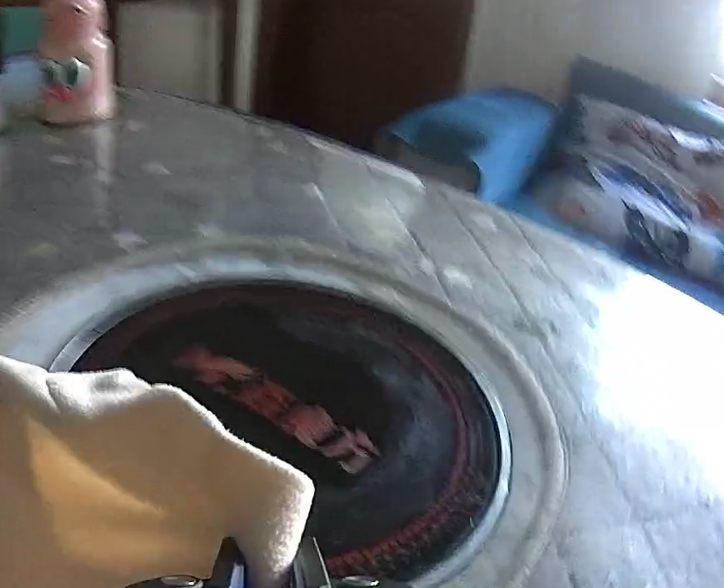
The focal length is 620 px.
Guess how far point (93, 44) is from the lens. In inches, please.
23.6 inches
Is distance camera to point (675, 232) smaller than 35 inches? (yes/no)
no
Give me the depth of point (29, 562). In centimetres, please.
15.2 centimetres
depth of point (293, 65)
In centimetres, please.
245.4 centimetres
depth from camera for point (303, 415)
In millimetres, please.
301 millimetres
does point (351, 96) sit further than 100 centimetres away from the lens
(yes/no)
yes
